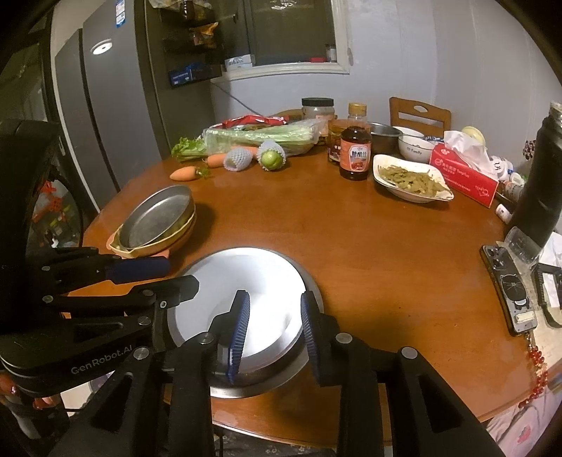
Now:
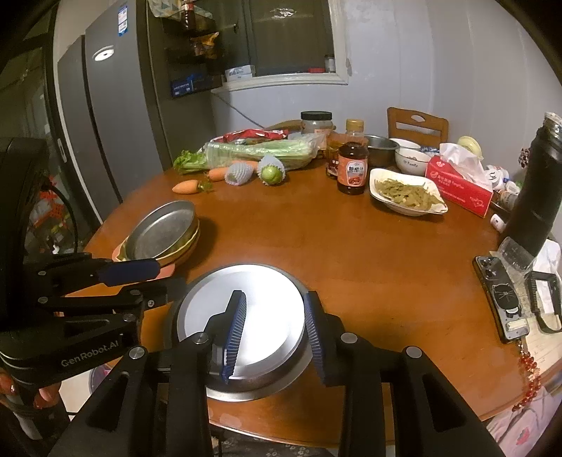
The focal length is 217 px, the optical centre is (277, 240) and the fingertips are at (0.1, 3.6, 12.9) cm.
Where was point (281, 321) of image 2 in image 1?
[280, 309]
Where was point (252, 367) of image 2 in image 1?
[249, 359]
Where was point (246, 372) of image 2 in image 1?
[243, 365]
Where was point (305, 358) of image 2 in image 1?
[304, 353]
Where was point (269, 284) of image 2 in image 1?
[270, 270]
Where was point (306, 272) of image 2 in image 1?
[309, 258]
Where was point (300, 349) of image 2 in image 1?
[299, 343]
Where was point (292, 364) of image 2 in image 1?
[291, 358]
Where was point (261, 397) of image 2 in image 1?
[258, 393]
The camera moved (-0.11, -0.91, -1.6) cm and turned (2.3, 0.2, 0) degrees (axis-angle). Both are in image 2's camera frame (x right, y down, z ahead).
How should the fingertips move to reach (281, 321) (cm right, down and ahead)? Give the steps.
In image 1: (280, 309)
Lens distortion: small
Without the rotation = (280, 309) rotated by (-2.3, -0.2, 0) degrees = (279, 319)
Shift in x = 279 - 281 = -2 px, too small to triangulate
Estimated depth ≈ 16.1 cm
Right of the camera ≈ 0.3 cm
Down from the camera ≈ 6.3 cm
Offset = (right, down, depth) - fingertips = (0.3, 6.3, 16.1) - (0.1, 3.6, 12.9) = (0.2, 2.7, 3.2) cm
Would the fingertips close on that exact spot? no
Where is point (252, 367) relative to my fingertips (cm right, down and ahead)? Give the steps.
In image 1: (249, 359)
Lens distortion: too large to triangulate
Estimated depth ≈ 13.4 cm
Right of the camera ≈ -1.7 cm
Down from the camera ≈ 8.9 cm
Offset = (right, down, depth) - fingertips = (-1.7, 8.9, 13.4) - (0.1, 3.6, 12.9) = (-1.8, 5.3, 0.5) cm
Would the fingertips close on that exact spot? no
